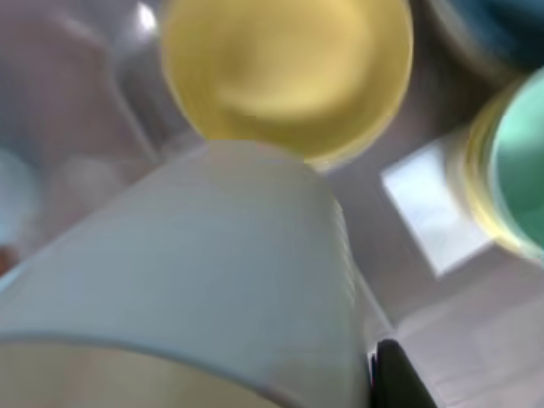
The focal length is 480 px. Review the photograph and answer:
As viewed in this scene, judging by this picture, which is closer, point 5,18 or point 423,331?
point 423,331

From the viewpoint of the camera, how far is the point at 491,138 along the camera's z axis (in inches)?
6.89

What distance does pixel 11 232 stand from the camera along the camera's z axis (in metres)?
0.310

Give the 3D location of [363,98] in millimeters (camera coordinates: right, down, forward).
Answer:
(51, -58, 259)

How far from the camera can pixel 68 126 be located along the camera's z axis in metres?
0.325

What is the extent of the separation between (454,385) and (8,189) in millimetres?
295

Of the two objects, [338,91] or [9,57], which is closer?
[338,91]

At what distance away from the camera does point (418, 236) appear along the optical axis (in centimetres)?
29.3

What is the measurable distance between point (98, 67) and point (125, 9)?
1.57 inches

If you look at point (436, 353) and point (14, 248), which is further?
point (14, 248)

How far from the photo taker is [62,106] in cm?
32.5

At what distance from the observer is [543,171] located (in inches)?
9.85

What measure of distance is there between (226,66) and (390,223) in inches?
5.34

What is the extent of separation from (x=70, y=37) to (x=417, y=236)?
0.821 feet

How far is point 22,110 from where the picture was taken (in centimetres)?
32.9

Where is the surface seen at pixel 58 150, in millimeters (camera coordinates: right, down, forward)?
(-131, -34, 327)

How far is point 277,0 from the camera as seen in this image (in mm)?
273

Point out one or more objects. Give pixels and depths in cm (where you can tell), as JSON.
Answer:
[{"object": "yellow bowl", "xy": [285, 46], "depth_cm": 27.6}, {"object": "pale cup", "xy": [174, 282]}]
